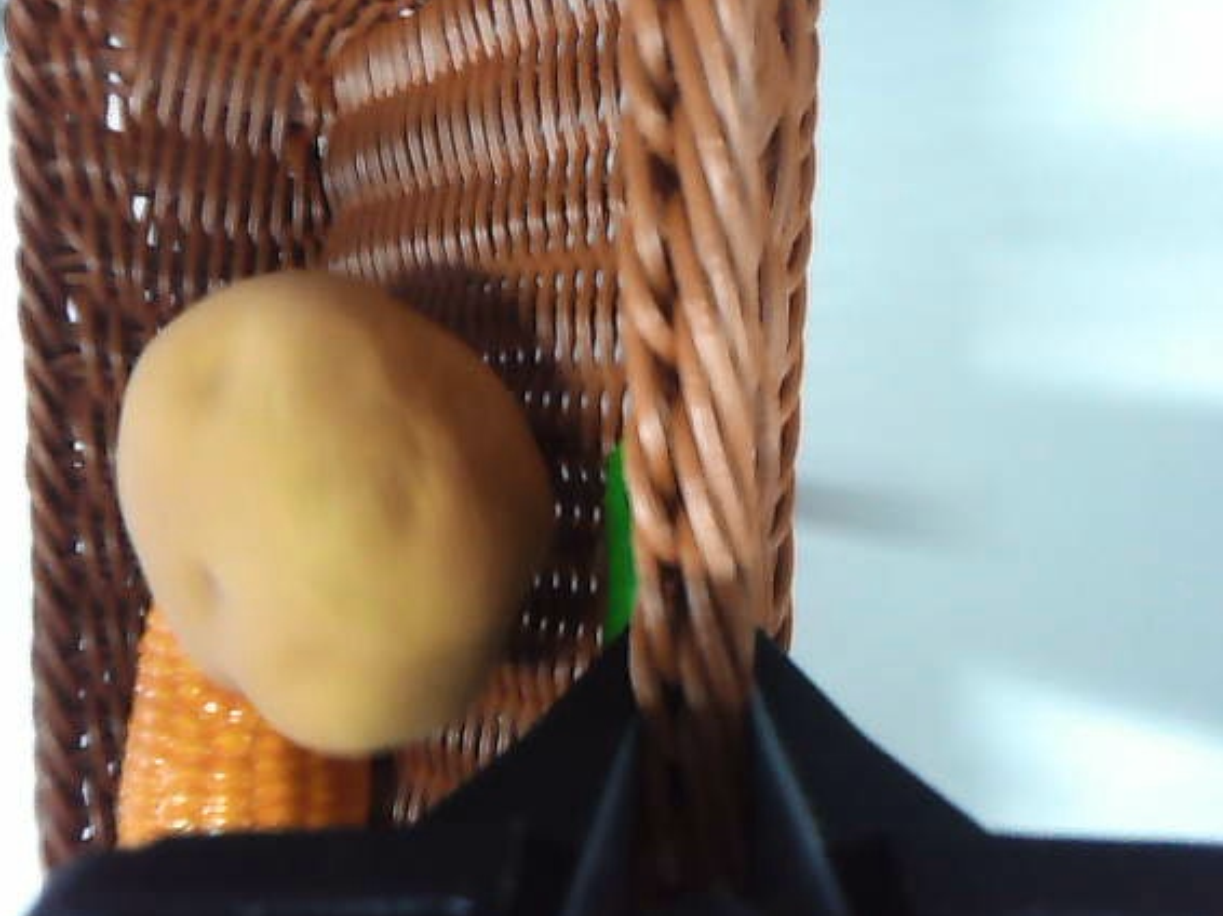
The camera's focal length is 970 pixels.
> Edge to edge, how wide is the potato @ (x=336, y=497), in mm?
73 mm
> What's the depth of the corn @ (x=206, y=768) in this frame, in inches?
7.1 in
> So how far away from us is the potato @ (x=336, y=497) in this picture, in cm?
14.3 cm
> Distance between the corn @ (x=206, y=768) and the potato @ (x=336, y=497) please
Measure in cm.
7.3 cm
